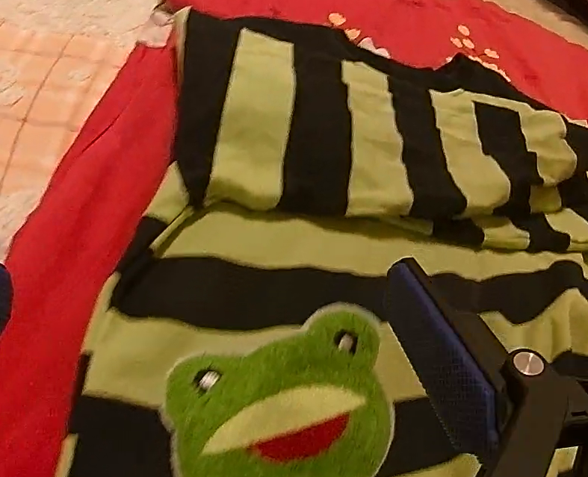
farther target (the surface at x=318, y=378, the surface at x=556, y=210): the surface at x=556, y=210
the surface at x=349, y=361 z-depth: 21.8 centimetres
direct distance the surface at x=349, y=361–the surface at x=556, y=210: 24.8 centimetres
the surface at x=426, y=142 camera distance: 33.0 centimetres
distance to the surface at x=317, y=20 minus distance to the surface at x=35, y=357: 24.7 centimetres
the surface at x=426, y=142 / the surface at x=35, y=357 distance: 28.9 centimetres
